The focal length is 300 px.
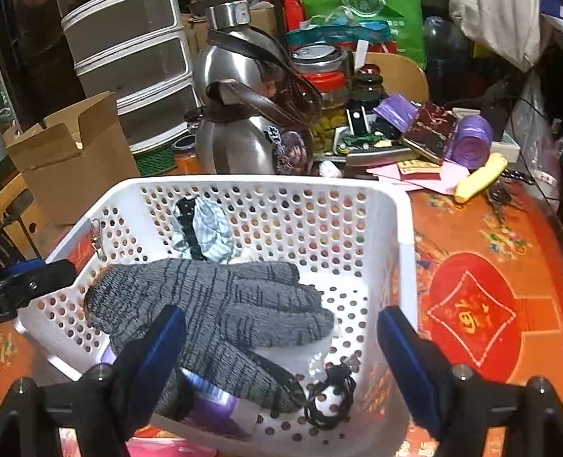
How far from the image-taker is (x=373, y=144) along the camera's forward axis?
45.3cm

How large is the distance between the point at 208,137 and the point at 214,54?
0.337ft

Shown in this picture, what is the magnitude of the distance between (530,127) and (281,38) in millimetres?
719

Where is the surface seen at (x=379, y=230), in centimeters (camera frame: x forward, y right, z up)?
(24.6, 8.2, -0.2)

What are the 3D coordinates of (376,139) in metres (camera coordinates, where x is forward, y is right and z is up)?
(0.455, 0.151, 0.142)

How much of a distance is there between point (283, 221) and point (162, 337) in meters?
0.203

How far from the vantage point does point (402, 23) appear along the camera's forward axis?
685 mm

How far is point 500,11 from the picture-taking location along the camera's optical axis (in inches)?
14.39

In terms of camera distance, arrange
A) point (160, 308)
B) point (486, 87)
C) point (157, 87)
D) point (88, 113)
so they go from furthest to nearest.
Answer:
point (486, 87)
point (157, 87)
point (88, 113)
point (160, 308)

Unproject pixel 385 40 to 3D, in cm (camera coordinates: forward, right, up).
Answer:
(72.6, 30.4, 54.9)

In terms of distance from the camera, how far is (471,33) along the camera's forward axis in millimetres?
457

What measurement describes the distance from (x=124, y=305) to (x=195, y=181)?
0.454ft

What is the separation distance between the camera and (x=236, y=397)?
16.6 centimetres

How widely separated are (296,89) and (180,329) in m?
0.293

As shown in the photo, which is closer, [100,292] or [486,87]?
[100,292]

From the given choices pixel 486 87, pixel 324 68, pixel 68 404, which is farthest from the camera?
pixel 486 87

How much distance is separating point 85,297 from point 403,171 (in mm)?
414

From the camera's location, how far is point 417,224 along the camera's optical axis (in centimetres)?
35.9

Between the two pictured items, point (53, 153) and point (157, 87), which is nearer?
point (53, 153)

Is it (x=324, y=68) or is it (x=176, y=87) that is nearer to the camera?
(x=324, y=68)

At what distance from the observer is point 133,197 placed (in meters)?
0.314

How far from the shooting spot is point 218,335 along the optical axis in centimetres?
17.7

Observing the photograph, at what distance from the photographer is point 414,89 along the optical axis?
28.43 inches
